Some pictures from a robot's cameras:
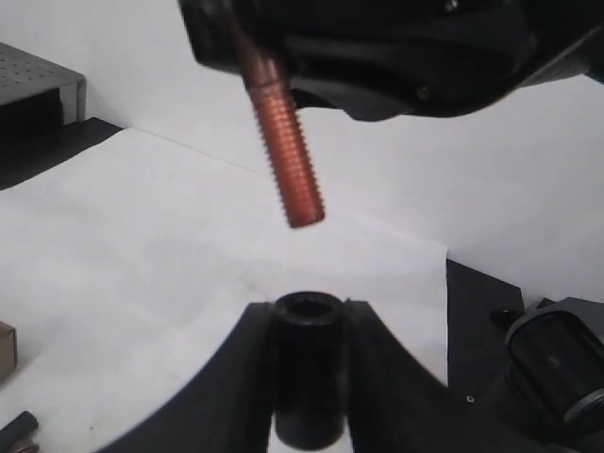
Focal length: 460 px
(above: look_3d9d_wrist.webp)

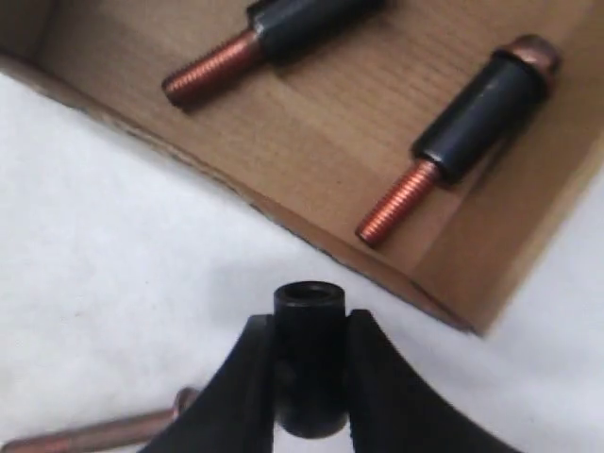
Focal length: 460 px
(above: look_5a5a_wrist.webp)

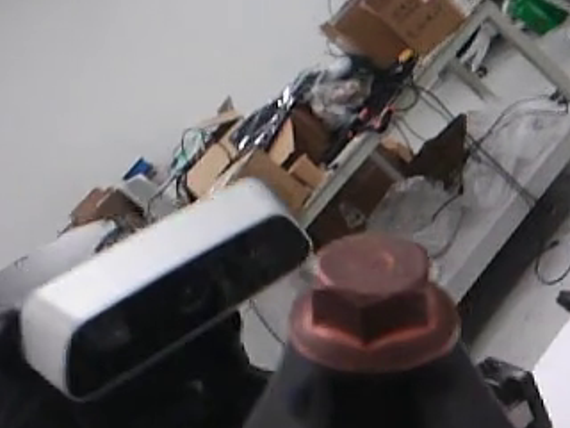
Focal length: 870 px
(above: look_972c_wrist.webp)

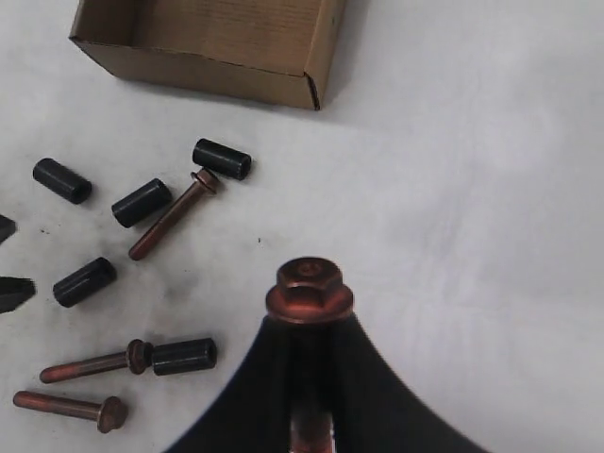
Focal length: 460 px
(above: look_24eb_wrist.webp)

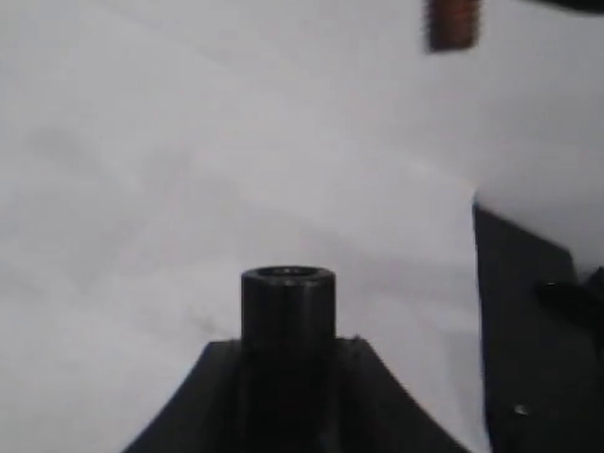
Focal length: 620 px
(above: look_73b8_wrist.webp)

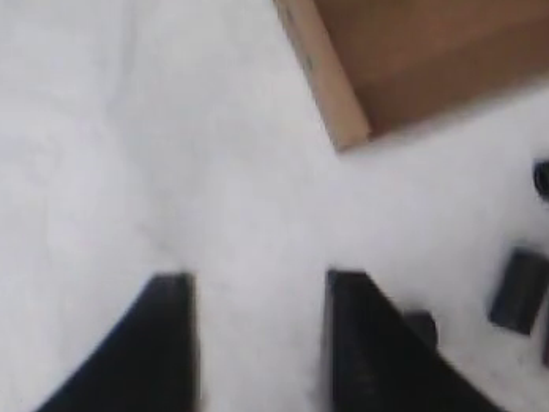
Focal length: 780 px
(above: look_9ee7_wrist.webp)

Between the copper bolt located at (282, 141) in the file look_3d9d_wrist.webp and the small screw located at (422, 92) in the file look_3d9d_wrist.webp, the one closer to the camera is the copper bolt.
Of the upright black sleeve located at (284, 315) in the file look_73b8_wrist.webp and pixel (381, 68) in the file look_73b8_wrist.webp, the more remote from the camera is pixel (381, 68) in the file look_73b8_wrist.webp.
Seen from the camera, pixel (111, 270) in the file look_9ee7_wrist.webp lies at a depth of 0.335 meters.
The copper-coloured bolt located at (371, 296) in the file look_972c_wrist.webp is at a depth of 0.097 meters.
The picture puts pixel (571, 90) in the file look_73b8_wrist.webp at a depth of 0.598 meters.
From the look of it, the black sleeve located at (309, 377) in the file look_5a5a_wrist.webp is 0.103 meters from the camera.
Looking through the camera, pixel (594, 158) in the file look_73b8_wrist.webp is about 0.635 meters away.
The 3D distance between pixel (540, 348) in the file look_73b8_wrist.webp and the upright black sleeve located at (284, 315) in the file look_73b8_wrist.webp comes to 0.469 meters.
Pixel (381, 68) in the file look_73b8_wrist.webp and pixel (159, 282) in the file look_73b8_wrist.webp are 0.342 meters apart.
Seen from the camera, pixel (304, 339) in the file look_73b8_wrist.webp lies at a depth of 0.106 meters.
